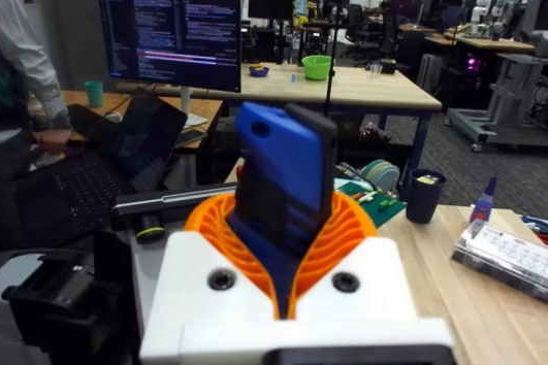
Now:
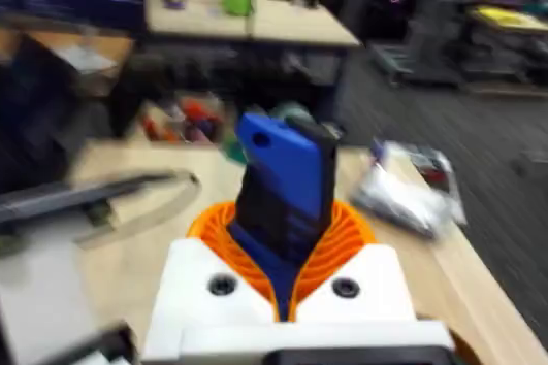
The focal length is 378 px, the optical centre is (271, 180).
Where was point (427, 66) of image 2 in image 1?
[513, 129]
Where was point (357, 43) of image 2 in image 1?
[434, 104]
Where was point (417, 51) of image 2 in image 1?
[499, 113]
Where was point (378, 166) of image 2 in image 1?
[480, 219]
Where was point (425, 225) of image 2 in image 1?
[547, 285]
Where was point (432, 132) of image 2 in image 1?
[526, 197]
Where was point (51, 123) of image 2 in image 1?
[156, 163]
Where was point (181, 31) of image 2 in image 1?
[265, 94]
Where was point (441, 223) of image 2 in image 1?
out of view
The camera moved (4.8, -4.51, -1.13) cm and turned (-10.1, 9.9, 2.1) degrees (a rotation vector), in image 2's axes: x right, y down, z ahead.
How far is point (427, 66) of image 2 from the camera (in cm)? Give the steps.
Match in image 1: (513, 129)
Lens distortion: small
With the camera's turn undone = (513, 129) rotated by (10.1, -9.9, -2.1) degrees = (434, 59)
Disparity in x = 434 - 427 = 7 px, too small to triangulate
Depth by eye ≈ 288.0 cm
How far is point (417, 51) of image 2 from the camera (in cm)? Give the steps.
Match in image 1: (499, 113)
Lens distortion: small
With the camera's turn undone = (499, 113) rotated by (10.1, -9.9, -2.1) degrees = (422, 43)
Disparity in y = 43 - 51 = -8 px, too small to triangulate
Depth by eye ≈ 281.1 cm
